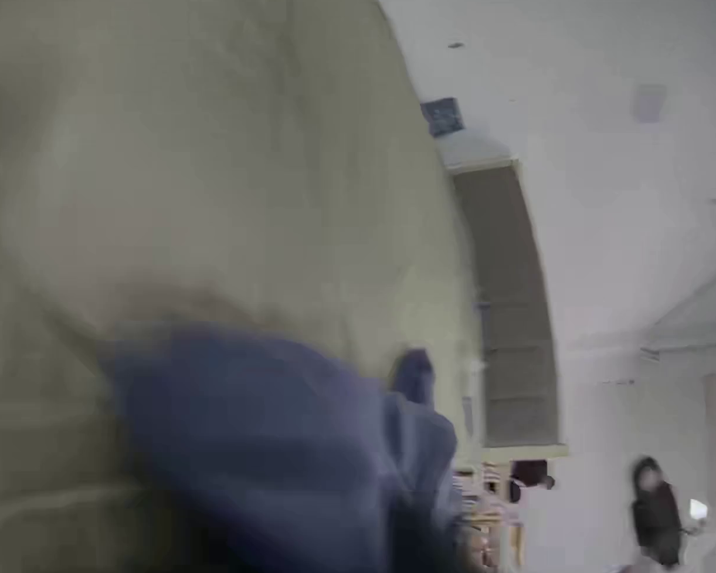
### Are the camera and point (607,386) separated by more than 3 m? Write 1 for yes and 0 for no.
1

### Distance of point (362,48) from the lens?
In this image, the depth of point (362,48) is roughly 0.41 m.

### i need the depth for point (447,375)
Point (447,375) appears at a camera distance of 0.63 m.

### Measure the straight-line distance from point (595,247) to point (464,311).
The straight-line distance between point (595,247) and point (464,311) is 1.78 m.

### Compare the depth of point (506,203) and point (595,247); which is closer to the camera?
In this photo, of point (506,203) and point (595,247), the one closer to the camera is point (506,203).

